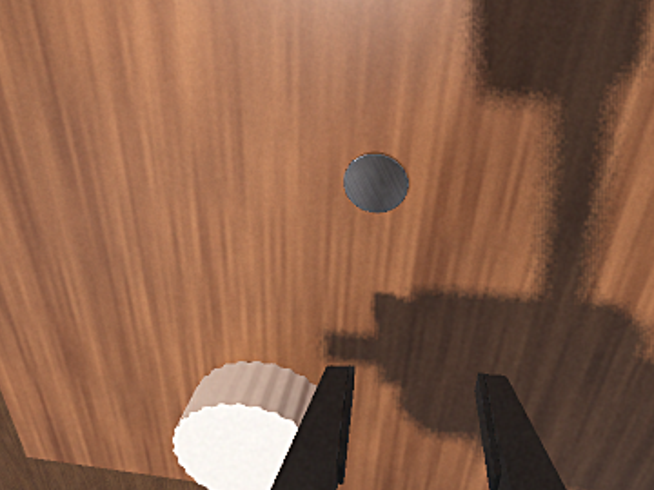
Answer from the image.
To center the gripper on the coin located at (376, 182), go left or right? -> Left.
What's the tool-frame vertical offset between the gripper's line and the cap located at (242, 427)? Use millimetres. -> Down: 56mm.
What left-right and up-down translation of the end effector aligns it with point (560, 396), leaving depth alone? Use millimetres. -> Right: 57mm / down: 51mm.
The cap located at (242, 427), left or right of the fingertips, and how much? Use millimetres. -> Left: 61mm.
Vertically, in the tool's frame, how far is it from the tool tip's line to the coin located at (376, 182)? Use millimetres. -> Up: 37mm.
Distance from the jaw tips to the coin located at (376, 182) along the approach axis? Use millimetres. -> 43mm.
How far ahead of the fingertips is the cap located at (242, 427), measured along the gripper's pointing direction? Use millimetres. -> 26mm.
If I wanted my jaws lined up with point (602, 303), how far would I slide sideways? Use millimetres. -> Right: 64mm.
